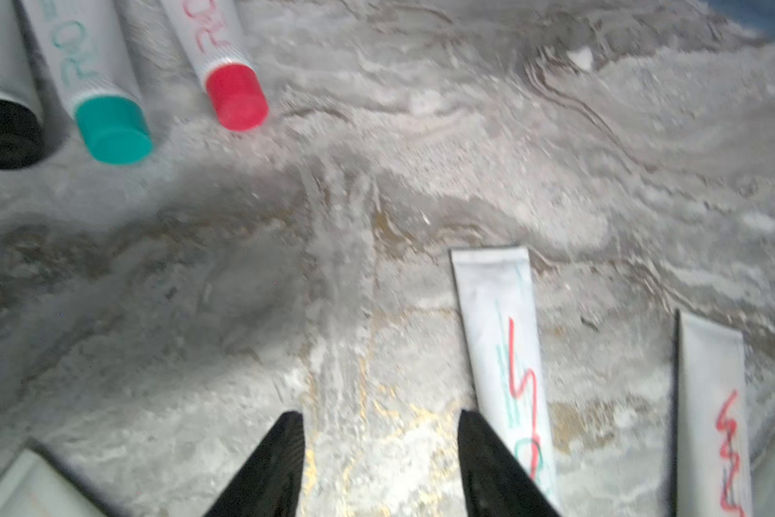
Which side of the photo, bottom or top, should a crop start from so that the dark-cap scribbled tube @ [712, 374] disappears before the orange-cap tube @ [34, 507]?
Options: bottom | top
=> top
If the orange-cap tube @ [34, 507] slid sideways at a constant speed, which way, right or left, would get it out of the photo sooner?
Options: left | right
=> left
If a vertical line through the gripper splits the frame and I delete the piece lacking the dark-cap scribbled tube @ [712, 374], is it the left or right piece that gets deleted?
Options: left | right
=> left
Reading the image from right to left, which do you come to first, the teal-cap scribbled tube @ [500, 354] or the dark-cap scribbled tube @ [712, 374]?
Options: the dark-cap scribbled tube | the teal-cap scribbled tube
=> the dark-cap scribbled tube
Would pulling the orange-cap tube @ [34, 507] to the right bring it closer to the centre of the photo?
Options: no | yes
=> yes
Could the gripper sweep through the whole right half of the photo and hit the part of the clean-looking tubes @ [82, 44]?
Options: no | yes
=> no
